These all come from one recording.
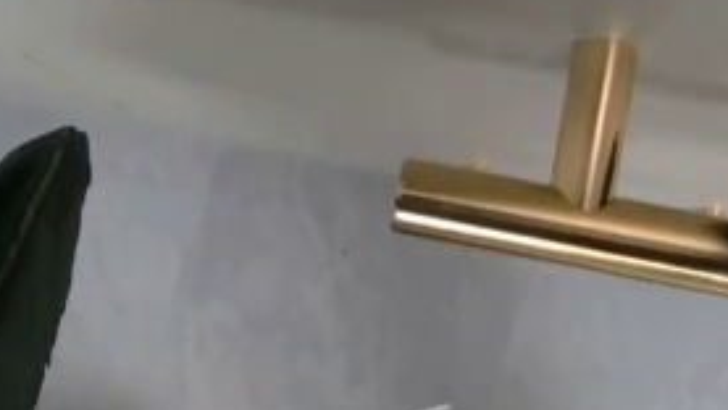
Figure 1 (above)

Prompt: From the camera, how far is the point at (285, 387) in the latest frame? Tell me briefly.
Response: It's roughly 533 mm from the lens.

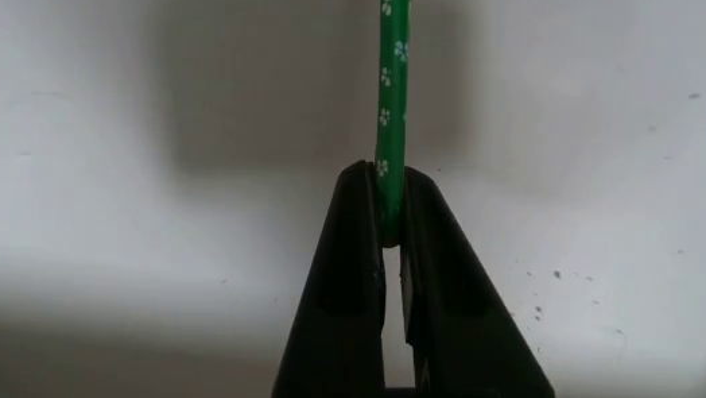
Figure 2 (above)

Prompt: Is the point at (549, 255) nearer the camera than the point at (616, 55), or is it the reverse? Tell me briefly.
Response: The point at (616, 55), by the look of it.

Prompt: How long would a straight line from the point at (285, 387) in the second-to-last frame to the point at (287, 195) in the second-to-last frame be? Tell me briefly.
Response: About 118 mm.

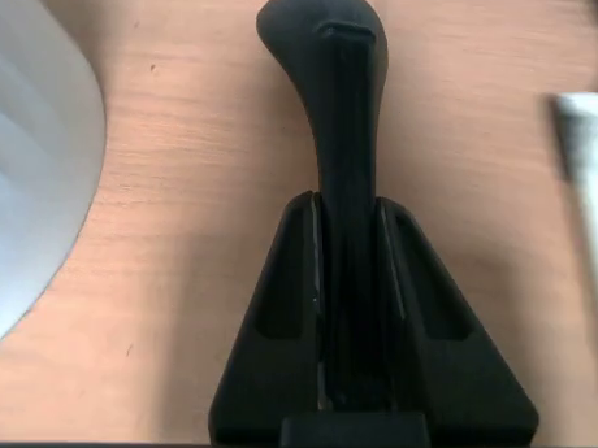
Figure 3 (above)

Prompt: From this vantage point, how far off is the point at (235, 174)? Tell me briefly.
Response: 155 mm or so.

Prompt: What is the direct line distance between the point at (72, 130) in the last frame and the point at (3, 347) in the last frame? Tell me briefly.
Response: Roughly 79 mm in a straight line.

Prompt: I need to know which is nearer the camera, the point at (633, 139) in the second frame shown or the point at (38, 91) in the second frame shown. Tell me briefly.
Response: The point at (38, 91) in the second frame shown is in front.

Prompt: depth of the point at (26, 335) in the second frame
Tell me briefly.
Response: About 155 mm from the camera.

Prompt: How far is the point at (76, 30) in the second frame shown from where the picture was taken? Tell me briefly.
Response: Roughly 132 mm.

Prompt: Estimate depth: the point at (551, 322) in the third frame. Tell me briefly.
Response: The camera is 133 mm from the point at (551, 322) in the third frame.

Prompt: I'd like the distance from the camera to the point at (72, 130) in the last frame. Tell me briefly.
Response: I'd estimate 143 mm.

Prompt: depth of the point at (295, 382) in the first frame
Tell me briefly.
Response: It's about 533 mm away.

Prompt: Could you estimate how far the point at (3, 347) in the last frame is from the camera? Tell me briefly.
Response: I'd estimate 150 mm.

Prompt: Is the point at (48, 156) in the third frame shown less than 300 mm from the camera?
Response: yep

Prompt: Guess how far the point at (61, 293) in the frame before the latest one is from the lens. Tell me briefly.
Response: It's 154 mm away.

